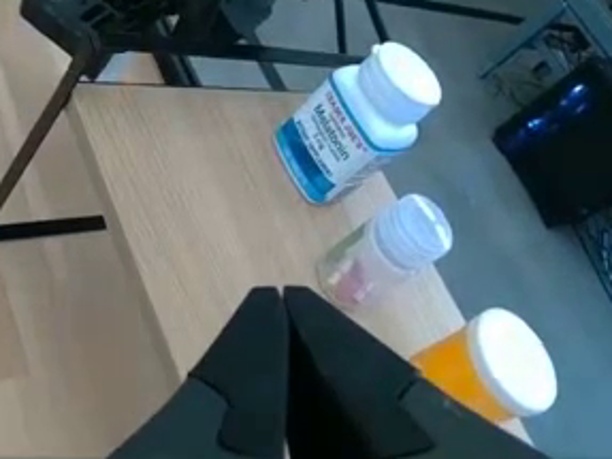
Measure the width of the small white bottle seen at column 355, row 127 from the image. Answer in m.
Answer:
Somewhere near 0.051 m.
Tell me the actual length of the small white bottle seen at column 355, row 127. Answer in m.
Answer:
My estimate is 0.090 m.
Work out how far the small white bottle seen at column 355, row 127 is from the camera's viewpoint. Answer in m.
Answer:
Close to 0.344 m.
